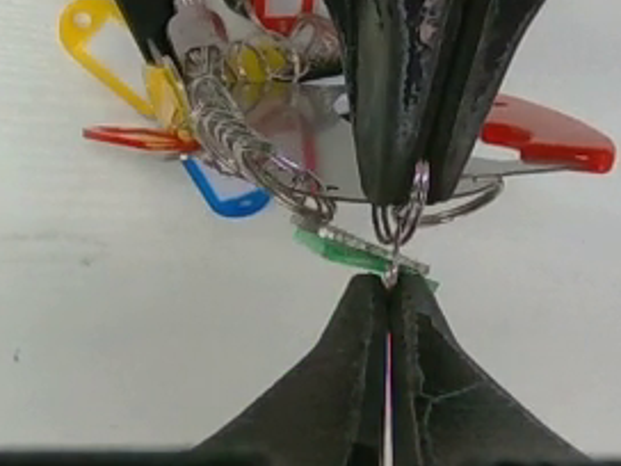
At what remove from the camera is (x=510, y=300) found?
36.2cm

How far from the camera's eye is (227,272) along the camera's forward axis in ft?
1.079

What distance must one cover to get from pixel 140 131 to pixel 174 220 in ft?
0.111

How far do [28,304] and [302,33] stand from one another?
131 millimetres

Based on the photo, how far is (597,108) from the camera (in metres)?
0.350

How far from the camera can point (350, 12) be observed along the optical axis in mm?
145

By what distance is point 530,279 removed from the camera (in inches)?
14.25

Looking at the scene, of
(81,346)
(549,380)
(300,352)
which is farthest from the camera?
(549,380)

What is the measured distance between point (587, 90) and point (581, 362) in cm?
11.7

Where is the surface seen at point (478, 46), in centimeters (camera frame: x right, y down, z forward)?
(2.3, -2.6, 12.1)

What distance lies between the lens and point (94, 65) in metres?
0.300

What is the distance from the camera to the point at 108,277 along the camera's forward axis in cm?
31.9

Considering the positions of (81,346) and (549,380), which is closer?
(81,346)

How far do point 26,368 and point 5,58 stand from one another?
106 millimetres

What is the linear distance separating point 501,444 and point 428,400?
0.043ft

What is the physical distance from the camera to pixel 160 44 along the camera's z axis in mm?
299

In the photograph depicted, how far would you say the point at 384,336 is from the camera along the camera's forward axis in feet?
0.378

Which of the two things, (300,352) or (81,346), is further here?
(300,352)

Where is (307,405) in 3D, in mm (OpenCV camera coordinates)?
(0, 17, 91)

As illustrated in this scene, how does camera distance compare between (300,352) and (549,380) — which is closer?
(300,352)

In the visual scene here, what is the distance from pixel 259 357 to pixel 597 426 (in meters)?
0.158

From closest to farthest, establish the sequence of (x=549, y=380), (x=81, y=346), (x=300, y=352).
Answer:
(x=81, y=346)
(x=300, y=352)
(x=549, y=380)

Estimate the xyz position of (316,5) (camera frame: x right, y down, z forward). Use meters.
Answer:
(0.002, -0.079, 0.307)
